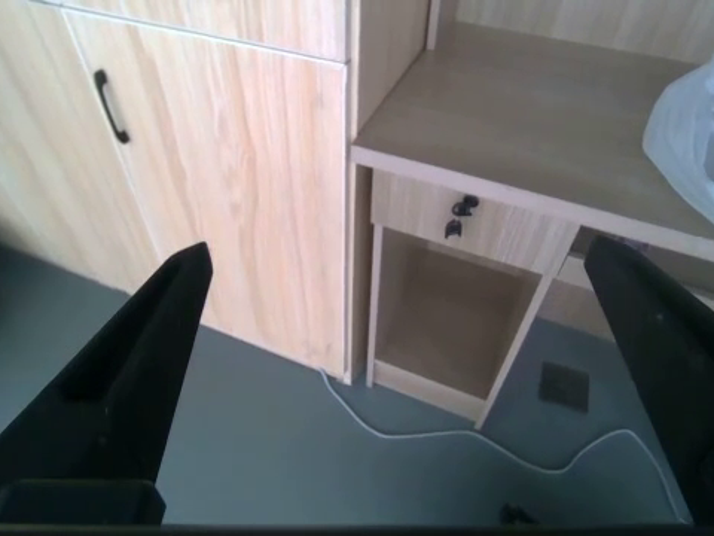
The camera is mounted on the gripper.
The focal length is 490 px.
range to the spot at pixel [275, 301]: 86.6 cm.
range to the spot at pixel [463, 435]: 95.4 cm.
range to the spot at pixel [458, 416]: 97.7 cm.
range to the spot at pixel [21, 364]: 100.3 cm.
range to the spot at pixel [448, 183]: 57.4 cm.
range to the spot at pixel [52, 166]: 84.0 cm.
